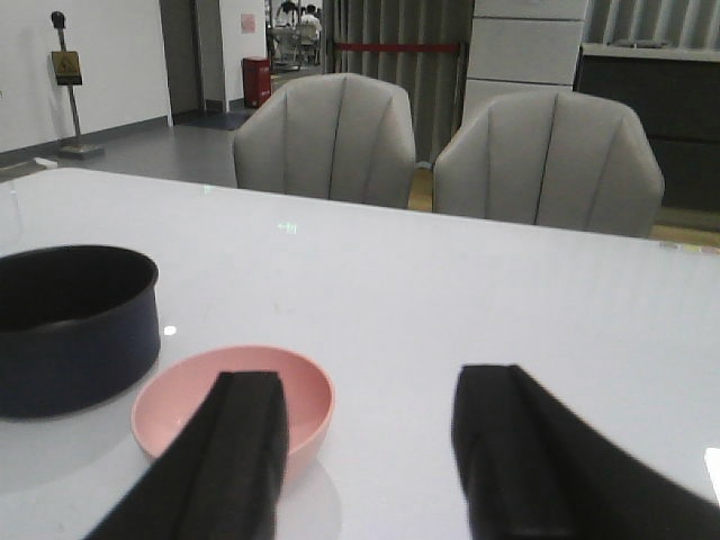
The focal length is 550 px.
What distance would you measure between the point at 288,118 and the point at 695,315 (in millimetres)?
1070

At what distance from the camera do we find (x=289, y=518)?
1.183 feet

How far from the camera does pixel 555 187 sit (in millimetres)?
1261

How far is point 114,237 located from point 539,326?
586 mm

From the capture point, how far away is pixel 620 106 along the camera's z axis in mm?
1216

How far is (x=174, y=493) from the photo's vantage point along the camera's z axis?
7.6 cm

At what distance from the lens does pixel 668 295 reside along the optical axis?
0.680 metres

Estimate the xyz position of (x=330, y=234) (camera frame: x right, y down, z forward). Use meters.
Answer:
(-0.040, -0.034, 0.833)

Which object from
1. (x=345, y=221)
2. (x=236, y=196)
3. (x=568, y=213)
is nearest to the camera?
(x=345, y=221)

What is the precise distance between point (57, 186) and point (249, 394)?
1052 mm

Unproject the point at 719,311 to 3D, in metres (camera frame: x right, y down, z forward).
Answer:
(0.415, 0.062, 0.640)

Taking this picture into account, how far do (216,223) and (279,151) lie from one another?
0.620 meters

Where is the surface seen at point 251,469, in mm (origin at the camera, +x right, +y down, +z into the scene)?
(-15, 31, 82)

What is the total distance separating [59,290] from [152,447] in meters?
0.264

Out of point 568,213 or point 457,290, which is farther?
point 568,213

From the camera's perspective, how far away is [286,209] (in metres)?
0.930

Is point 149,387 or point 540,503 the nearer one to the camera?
point 540,503

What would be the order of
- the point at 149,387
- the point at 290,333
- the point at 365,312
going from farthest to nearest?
the point at 365,312
the point at 290,333
the point at 149,387

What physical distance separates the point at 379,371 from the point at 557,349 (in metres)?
0.187

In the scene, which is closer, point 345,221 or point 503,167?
point 345,221

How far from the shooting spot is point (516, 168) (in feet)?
4.202

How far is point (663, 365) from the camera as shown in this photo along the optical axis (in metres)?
0.542

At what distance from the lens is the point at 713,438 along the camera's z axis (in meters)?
0.449
